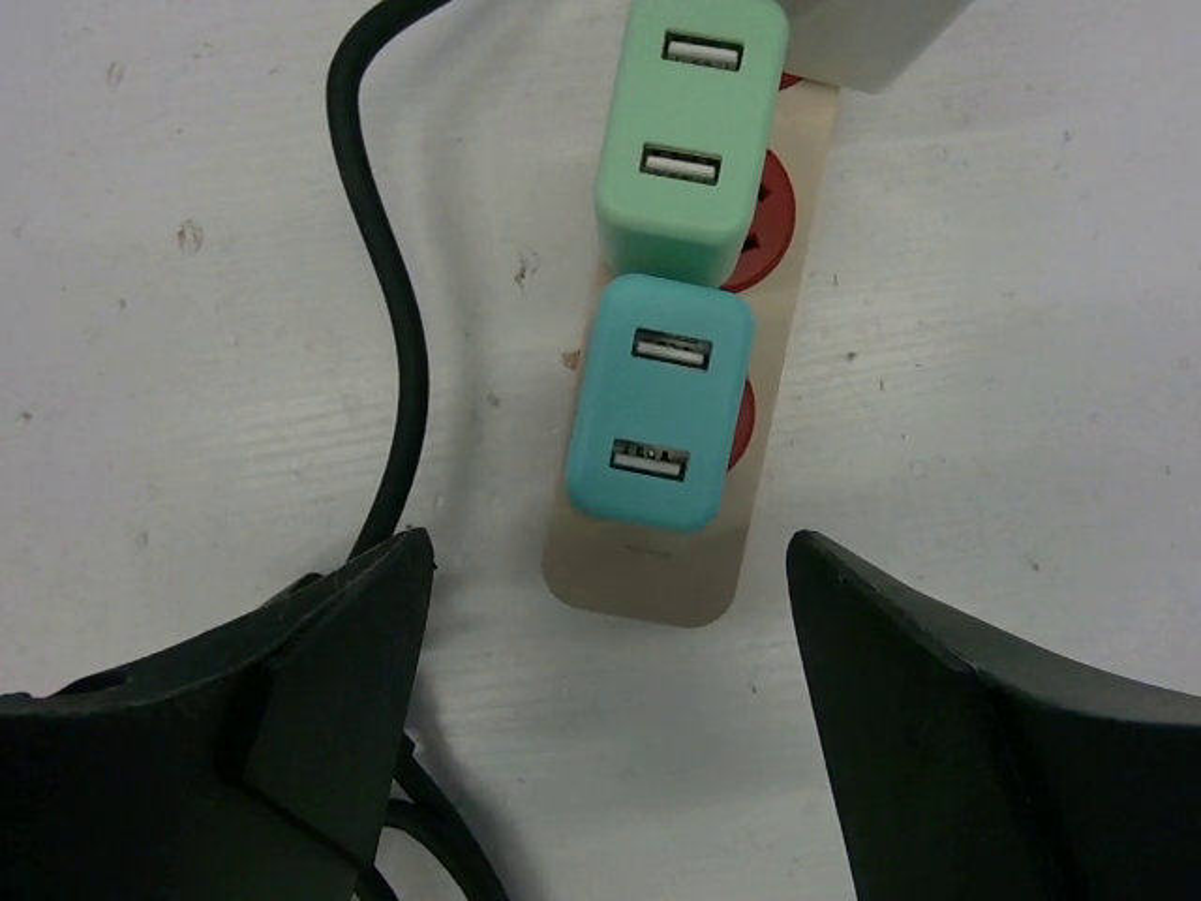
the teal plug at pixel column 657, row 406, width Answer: 1.0 in
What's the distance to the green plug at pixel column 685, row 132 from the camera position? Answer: 4.6 in
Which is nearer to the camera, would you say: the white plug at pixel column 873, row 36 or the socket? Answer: The white plug
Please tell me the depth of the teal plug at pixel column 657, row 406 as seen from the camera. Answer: 4.8 in
